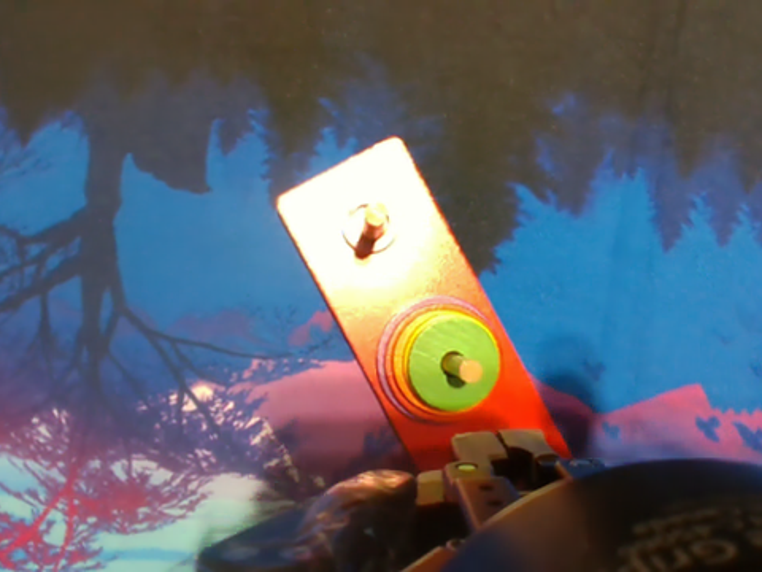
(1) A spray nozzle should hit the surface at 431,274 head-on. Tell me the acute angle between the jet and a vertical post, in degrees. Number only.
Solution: 6
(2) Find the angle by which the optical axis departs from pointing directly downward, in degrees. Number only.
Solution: 4
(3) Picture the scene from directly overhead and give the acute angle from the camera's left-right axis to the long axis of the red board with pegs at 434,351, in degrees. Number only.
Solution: 62
